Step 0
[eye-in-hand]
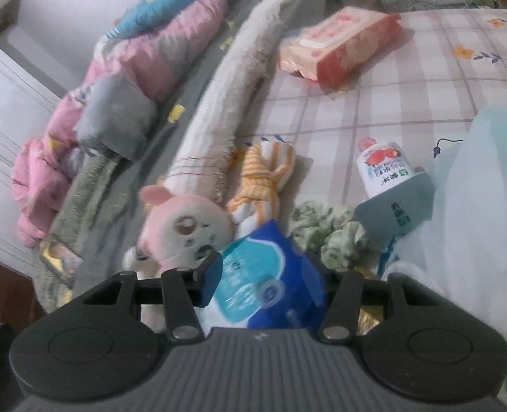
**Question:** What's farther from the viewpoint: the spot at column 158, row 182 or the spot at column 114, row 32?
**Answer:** The spot at column 114, row 32.

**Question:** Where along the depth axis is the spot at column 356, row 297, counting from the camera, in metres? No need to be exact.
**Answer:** 0.07 m.

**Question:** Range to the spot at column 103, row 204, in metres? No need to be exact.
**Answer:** 0.55 m.

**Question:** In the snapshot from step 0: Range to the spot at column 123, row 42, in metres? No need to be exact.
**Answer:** 1.00 m.

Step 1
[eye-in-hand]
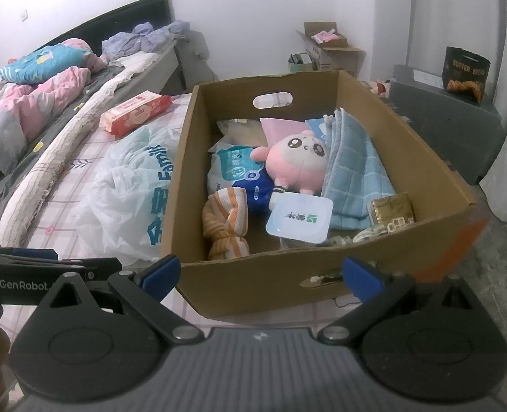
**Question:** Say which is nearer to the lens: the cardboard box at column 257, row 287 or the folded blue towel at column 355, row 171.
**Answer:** The cardboard box.

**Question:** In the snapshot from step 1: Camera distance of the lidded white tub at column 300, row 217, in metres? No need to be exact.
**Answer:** 0.27 m.

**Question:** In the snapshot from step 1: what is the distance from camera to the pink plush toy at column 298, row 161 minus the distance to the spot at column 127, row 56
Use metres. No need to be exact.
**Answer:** -1.04 m.

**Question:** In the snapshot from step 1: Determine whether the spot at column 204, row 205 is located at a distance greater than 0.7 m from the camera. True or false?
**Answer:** False.

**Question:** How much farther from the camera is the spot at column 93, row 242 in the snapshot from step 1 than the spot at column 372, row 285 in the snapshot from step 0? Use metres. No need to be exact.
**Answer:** 0.21 m.

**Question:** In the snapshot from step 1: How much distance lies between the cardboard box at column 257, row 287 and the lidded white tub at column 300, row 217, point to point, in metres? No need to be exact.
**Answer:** 0.09 m.

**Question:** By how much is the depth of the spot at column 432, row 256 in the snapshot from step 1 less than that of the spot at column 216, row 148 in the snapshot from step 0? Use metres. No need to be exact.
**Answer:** 0.11 m.

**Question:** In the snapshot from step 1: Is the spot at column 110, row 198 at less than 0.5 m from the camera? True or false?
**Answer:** True.

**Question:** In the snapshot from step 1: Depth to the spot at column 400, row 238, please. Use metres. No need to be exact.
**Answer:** 0.19 m.

